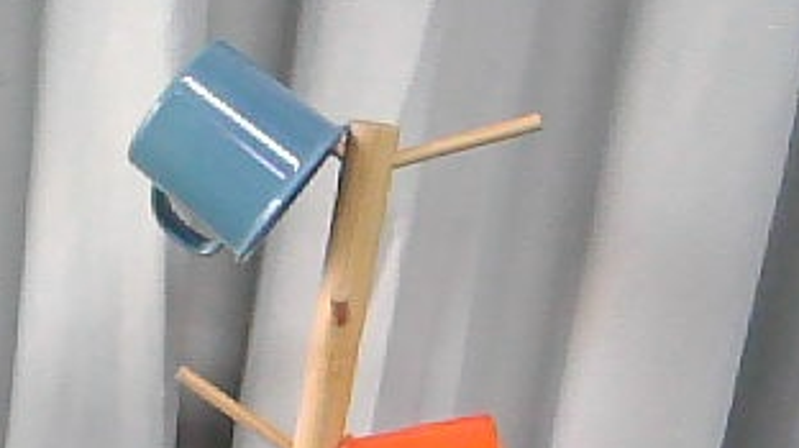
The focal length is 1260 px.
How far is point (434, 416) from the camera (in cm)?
72.1
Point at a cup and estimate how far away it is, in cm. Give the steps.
Pixel: (226, 144)
Edge pixels: (156, 100), (288, 206)
Apparent size = sqrt((288 - 156)^2 + (206 - 100)^2) = 169 px
Actual size ≈ 6.9 cm
Distance from the camera = focal length * actual size / apparent size = 1260 * 6.9 / 169 = 51.4 cm
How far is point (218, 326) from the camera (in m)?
0.747
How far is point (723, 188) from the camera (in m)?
0.648
